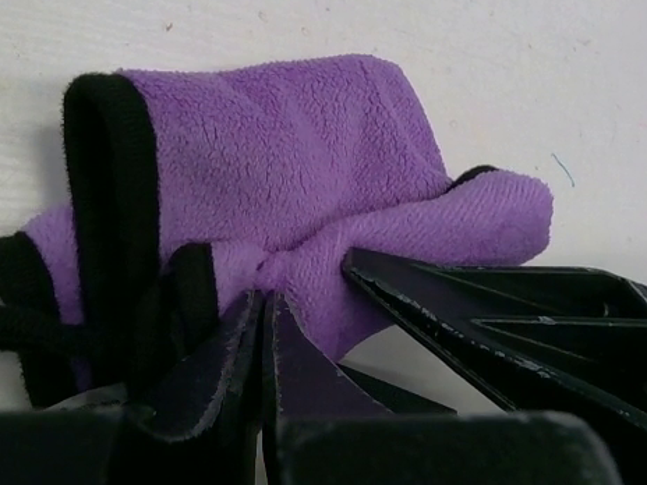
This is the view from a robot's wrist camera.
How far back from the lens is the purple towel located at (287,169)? around 154mm
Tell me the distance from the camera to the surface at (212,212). around 145mm
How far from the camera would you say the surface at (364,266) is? around 149mm
